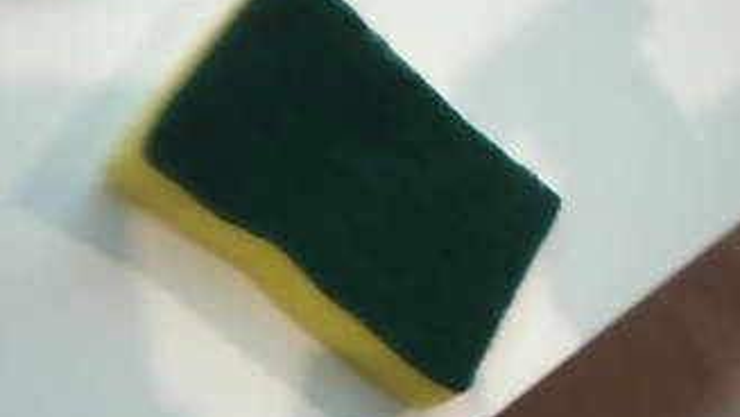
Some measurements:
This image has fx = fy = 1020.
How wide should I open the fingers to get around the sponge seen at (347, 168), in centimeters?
7.0 cm
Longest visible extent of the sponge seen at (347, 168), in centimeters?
10.2 cm
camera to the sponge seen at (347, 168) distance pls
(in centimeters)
25.6 cm
